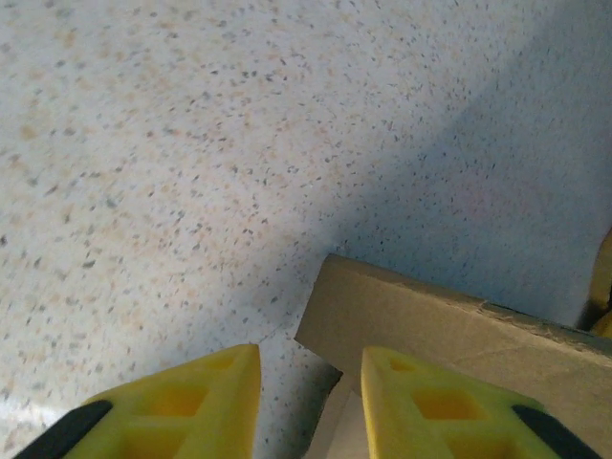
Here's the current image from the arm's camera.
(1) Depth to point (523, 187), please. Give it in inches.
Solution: 13.2
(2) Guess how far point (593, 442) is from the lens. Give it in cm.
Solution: 10.9
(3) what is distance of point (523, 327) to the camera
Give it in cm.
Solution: 12.4
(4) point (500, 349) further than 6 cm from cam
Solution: Yes
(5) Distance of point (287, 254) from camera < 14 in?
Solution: Yes
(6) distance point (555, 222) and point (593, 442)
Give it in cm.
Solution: 33.6
